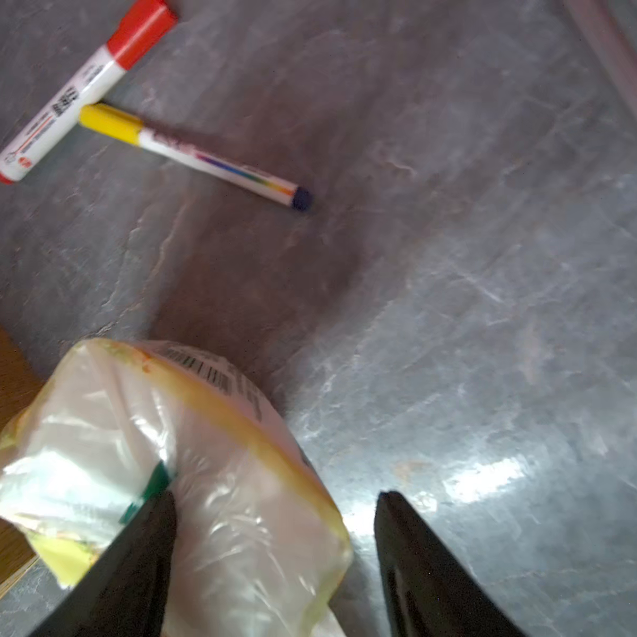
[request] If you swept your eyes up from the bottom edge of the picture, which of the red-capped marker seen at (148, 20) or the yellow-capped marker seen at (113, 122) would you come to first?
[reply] the yellow-capped marker
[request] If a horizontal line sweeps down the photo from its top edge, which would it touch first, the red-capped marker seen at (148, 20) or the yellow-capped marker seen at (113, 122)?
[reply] the red-capped marker
